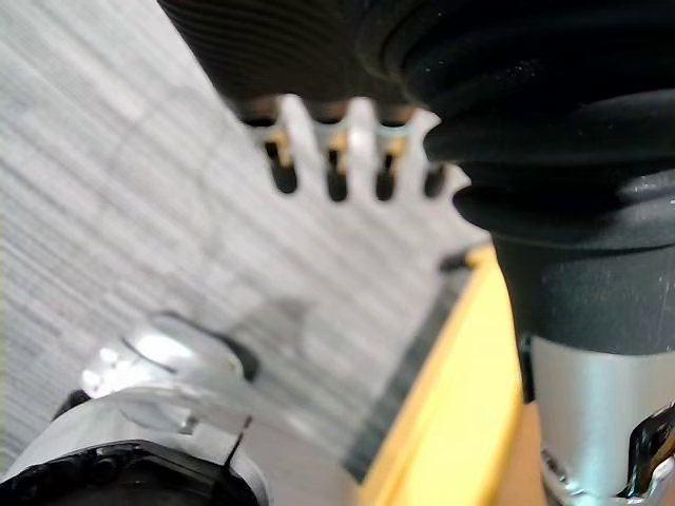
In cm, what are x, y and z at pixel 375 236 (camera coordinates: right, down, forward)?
(6.3, -6.0, 69.8)

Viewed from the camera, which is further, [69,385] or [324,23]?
[69,385]

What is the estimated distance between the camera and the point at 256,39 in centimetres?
7.1

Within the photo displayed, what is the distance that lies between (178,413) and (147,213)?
1.587 ft

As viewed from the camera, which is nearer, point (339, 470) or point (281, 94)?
point (281, 94)

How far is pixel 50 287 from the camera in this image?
459 millimetres

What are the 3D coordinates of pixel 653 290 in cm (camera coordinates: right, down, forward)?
(4.9, 0.4, 5.1)

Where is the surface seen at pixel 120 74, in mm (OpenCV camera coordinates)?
(-378, -317, 532)

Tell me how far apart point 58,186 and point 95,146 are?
0.082 metres

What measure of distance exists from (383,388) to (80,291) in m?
0.542

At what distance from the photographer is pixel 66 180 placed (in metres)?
0.486

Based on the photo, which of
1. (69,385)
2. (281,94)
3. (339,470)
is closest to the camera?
(281,94)

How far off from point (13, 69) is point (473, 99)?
72.2 cm

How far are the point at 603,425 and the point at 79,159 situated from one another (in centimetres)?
66.4

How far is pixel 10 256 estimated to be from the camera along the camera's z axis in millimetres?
445

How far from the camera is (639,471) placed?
0.246ft

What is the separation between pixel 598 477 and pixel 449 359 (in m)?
0.441

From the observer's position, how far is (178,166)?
550mm

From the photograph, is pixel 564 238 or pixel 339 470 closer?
pixel 564 238

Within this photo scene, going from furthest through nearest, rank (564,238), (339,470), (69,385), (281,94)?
(69,385) → (339,470) → (281,94) → (564,238)

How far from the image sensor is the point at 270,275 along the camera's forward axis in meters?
0.586

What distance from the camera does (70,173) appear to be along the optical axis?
488mm

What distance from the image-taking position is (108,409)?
0.456 feet
